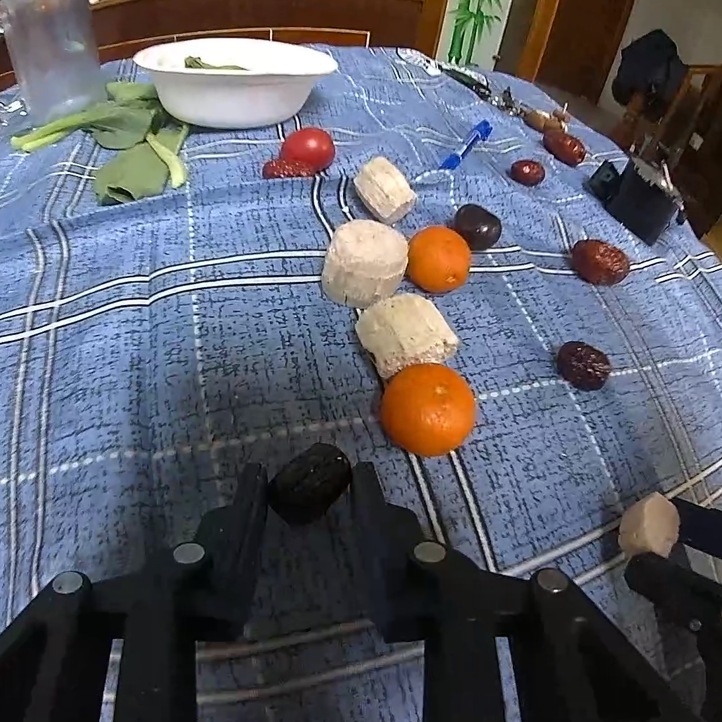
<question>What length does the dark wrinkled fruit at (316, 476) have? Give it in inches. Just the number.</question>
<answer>1.1</answer>
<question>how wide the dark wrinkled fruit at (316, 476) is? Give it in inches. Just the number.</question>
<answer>0.7</answer>
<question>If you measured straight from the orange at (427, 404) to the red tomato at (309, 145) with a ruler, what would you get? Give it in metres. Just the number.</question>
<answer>0.175</answer>
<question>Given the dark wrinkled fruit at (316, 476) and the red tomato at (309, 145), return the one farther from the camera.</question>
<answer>red tomato</answer>
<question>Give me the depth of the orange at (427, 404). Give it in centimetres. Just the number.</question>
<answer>12.7</answer>
